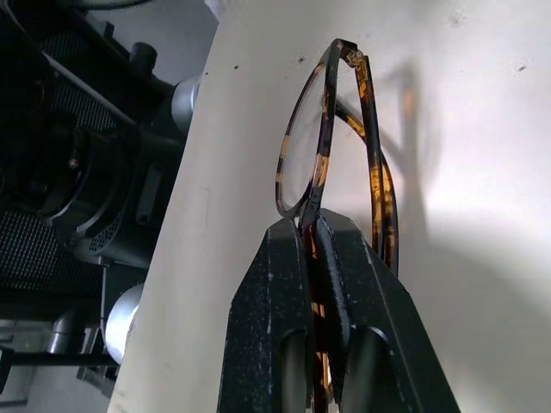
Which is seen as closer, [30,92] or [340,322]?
[340,322]

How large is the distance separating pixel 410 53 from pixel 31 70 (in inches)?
8.36

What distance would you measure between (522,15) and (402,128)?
0.052m

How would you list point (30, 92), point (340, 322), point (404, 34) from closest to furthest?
point (340, 322) < point (404, 34) < point (30, 92)

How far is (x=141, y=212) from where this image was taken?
28.5 centimetres

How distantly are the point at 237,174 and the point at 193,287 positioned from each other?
55mm

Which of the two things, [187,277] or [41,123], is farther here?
[41,123]

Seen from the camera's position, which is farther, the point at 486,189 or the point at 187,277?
the point at 187,277

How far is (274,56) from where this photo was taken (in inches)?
6.67

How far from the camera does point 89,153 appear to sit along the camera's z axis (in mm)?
262

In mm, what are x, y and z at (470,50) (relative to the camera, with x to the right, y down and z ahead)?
(69, -55, 118)

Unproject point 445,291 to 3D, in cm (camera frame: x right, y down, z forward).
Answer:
(5.0, 2.5, 9.9)

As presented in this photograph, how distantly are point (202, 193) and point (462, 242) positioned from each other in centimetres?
11.4

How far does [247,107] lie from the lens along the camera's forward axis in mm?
168

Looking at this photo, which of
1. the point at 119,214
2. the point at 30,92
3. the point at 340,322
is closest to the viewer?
the point at 340,322

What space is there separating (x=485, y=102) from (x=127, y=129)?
0.279 meters

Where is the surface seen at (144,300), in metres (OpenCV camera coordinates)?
(-0.064, 0.047, 0.165)

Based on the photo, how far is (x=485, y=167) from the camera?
0.104m

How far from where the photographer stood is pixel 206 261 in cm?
15.3

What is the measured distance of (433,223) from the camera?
4.20 inches

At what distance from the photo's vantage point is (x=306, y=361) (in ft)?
0.201

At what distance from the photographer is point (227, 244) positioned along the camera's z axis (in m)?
0.149

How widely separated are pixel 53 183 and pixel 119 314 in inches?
5.02
